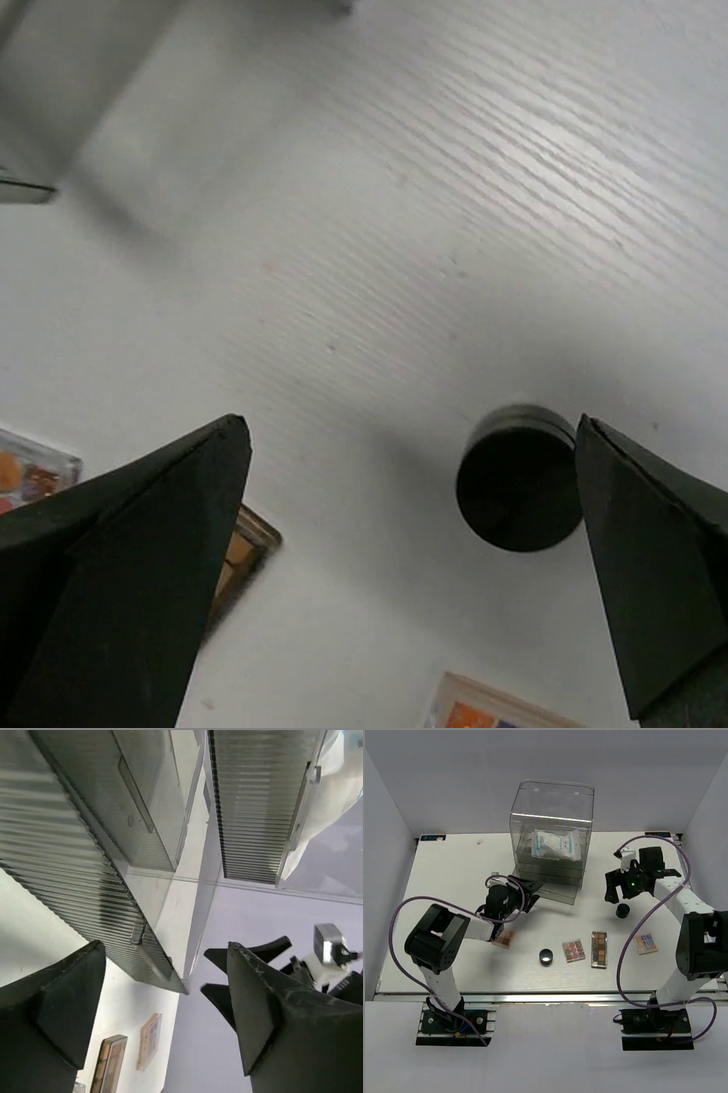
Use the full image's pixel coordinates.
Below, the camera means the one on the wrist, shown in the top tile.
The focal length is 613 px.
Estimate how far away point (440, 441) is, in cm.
24.1
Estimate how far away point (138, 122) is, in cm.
23.8
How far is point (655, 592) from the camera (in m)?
0.097
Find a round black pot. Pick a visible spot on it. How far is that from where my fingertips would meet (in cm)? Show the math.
Where the fingertips would meet: pixel (410, 431), depth ≈ 14.9 cm
Round black pot: pixel (520, 482), depth ≈ 20.5 cm
Forward = object depth - fingertip depth = 20.5 - 14.9 = 5.6 cm
Right of the fingertips ≈ 3.4 cm
Down from the fingertips ≈ 2.4 cm
Distance = √(forward² + right² + down²) = √(5.6² + 3.4² + 2.4²) = 7.0 cm
